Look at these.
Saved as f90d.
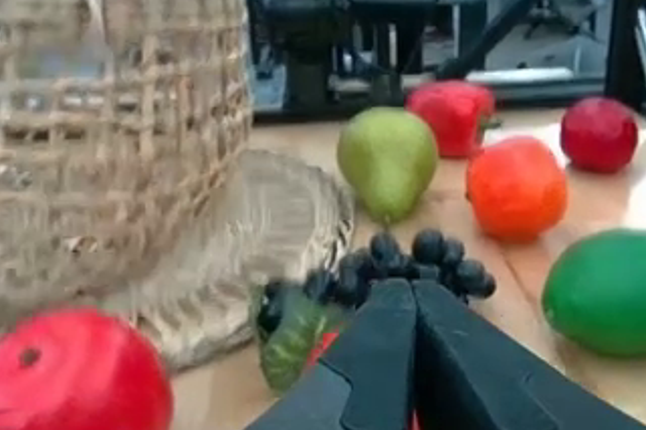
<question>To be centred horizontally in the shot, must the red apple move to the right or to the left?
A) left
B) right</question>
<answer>A)</answer>
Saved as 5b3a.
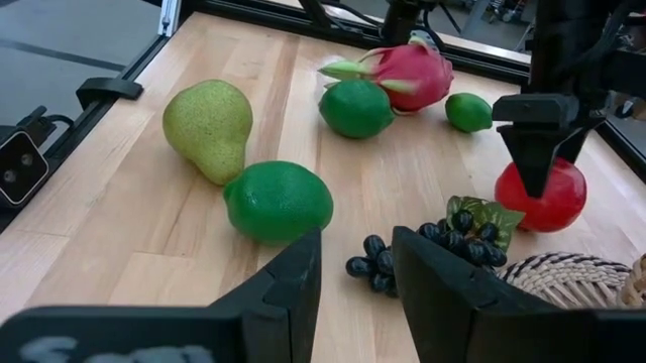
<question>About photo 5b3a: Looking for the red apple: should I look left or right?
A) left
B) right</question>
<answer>B)</answer>
